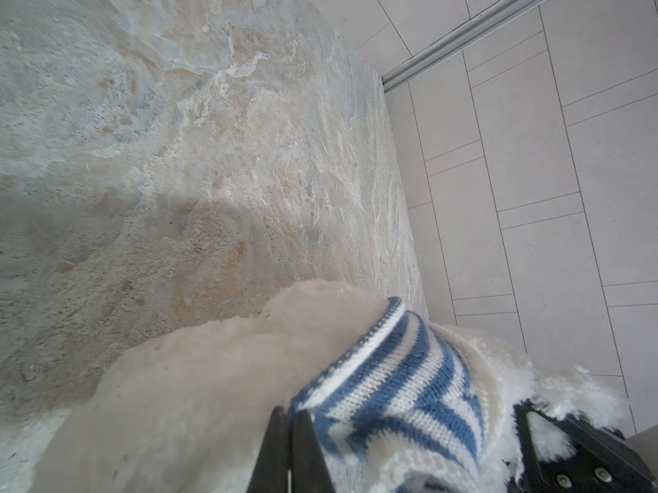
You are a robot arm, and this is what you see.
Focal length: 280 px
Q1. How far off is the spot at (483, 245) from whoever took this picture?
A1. It's about 70.2 centimeters away.

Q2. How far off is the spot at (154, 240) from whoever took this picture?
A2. It's about 18.4 centimeters away.

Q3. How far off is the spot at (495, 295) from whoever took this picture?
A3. It's about 69.3 centimeters away.

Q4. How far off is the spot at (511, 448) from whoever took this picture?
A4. It's about 20.2 centimeters away.

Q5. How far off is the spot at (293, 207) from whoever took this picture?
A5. It's about 33.3 centimeters away.

